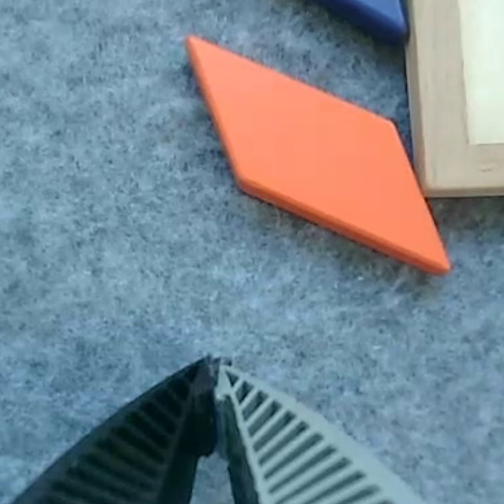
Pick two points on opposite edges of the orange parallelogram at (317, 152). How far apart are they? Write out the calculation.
Actual size ≈ 2.7 cm
Endpoints: (291, 213), (341, 100)
Apparent size = √((341 − 291)² + (213 − 100)²) = 124 px
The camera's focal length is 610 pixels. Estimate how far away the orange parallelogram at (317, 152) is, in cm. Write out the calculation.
Distance = focal length × actual size ÷ apparent size = 610 × 2.7 ÷ 124 = 13.3 cm
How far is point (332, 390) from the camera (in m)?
0.130
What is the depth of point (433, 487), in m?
0.128
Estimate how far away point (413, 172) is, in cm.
13.2
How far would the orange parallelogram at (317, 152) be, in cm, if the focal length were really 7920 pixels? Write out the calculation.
Distance = focal length × actual size ÷ apparent size = 7920 × 2.7 ÷ 124 = 172.5 cm
